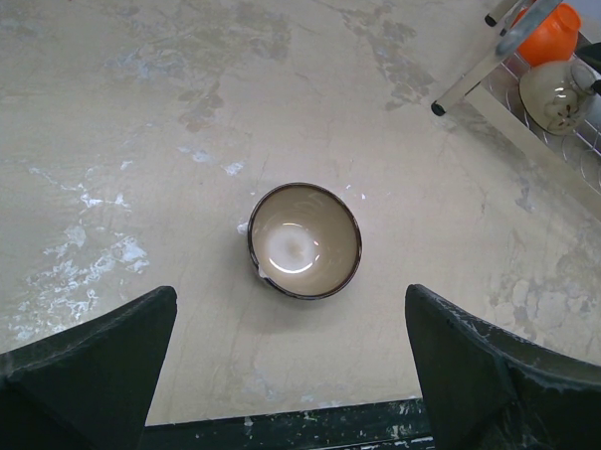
By what amount is the surface at (222, 16) deeper than the surface at (101, 320) in cm? Digits only.
Answer:
37.2
Please report the distance between the lens and the surface at (163, 204). I need it in cm. Digits only.
Answer:
38.6
100 centimetres: is the surface at (485, 139) farther than that from the camera? Write 1 for yes and 0 for no.
Answer:
0
How far back from the lens is the surface at (193, 51) in cm? Digits only.
Answer:
45.1
Depth of the surface at (191, 388) from the viewer in cm? Digits only.
Answer:
34.3
Estimate the distance between the camera and the surface at (503, 401). I need it in cm. Digits only.
Answer:
6.9
